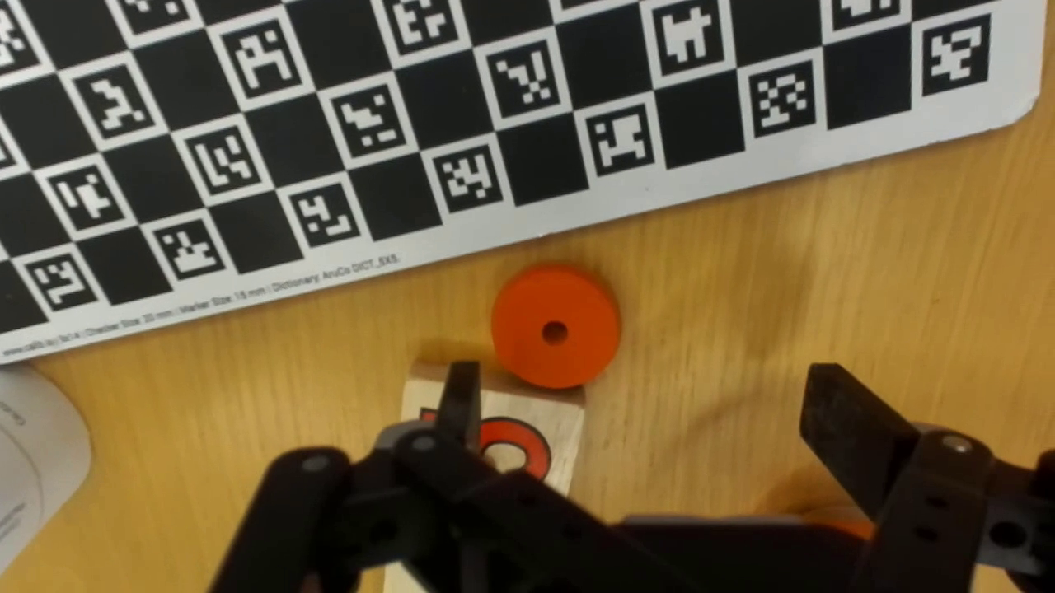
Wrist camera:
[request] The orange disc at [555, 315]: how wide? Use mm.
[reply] 35 millimetres.
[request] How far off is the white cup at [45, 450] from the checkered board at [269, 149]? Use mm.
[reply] 116 millimetres.
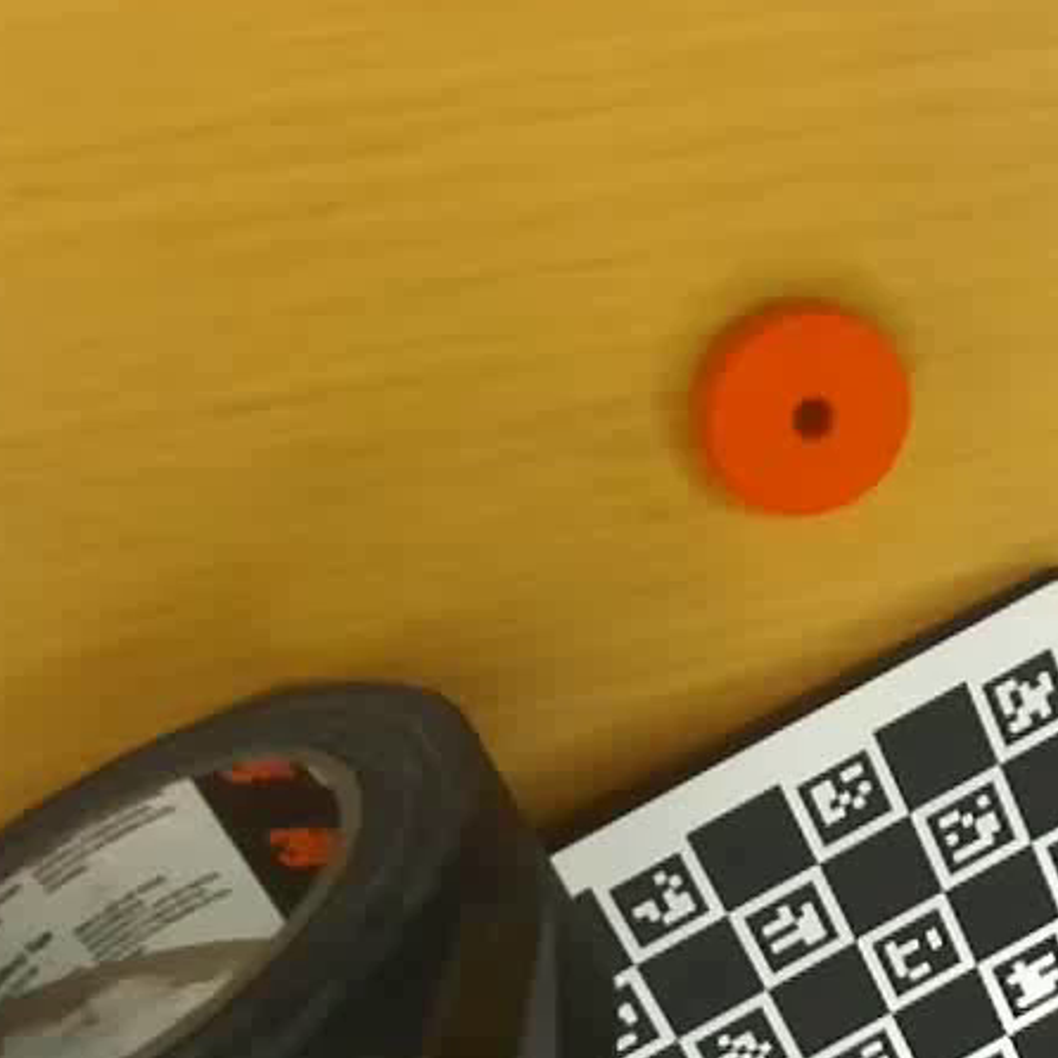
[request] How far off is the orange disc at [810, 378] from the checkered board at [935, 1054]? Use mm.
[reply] 144 millimetres.
